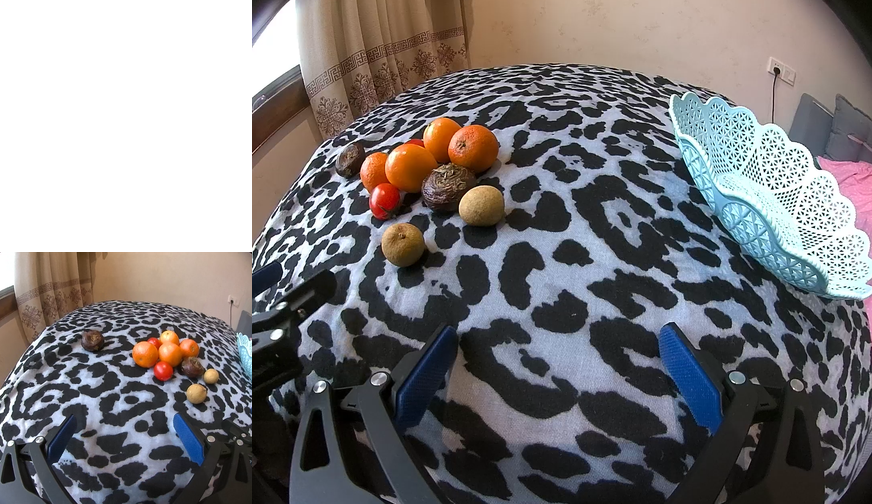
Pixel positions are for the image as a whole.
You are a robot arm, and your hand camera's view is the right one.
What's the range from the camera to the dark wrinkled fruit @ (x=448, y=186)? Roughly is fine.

0.14 metres.

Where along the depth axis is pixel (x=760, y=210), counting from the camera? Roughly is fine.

0.08 metres.

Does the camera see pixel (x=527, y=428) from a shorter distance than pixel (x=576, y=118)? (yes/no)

Yes.

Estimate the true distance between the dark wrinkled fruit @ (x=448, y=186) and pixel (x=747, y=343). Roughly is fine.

0.20 metres.

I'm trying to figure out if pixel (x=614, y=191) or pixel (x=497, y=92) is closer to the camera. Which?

Pixel (x=614, y=191).

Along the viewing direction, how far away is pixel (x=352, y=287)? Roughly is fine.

0.12 metres.

